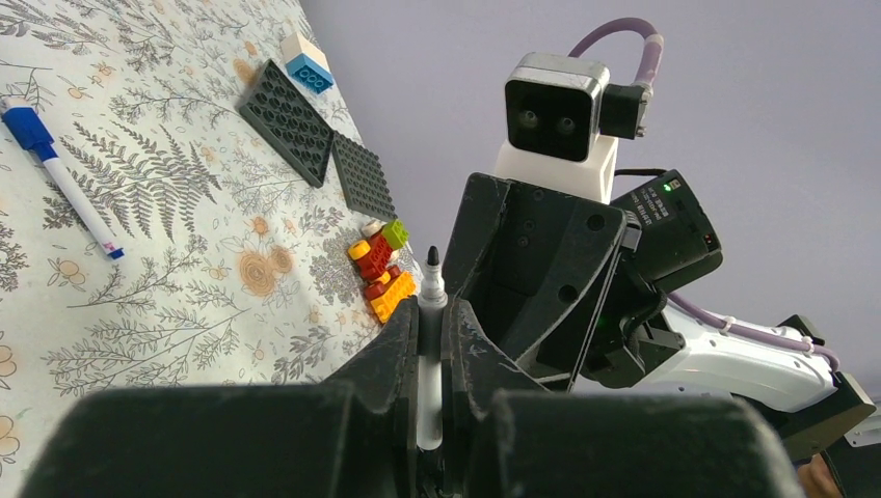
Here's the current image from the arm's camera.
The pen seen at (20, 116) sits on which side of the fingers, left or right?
left
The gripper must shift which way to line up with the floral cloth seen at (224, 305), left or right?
left
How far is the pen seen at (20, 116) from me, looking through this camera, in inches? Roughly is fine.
11 inches
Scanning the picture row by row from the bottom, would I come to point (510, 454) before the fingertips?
yes
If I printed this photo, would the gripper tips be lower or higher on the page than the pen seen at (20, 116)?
lower
